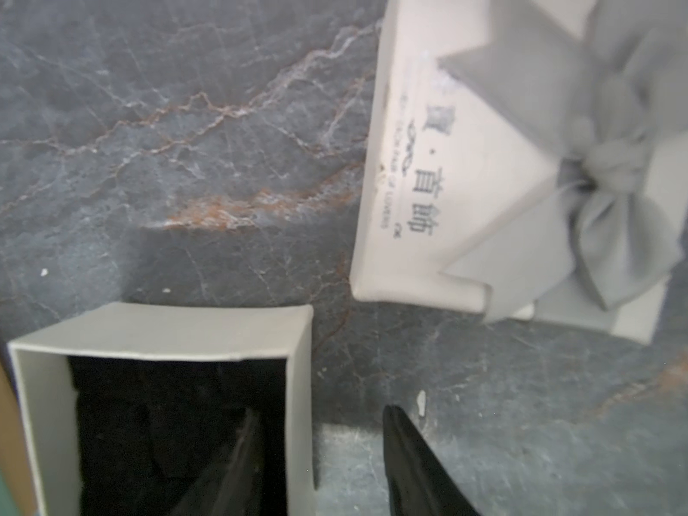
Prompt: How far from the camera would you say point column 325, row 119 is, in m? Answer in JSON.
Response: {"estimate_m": 0.093}

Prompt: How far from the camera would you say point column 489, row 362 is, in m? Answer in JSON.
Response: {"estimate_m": 0.103}

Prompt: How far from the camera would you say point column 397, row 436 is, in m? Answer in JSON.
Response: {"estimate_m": 0.082}

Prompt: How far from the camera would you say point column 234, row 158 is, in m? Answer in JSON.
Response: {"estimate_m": 0.094}

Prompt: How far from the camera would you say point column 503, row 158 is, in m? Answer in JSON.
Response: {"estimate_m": 0.069}

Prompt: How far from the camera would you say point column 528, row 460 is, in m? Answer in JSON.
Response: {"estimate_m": 0.108}

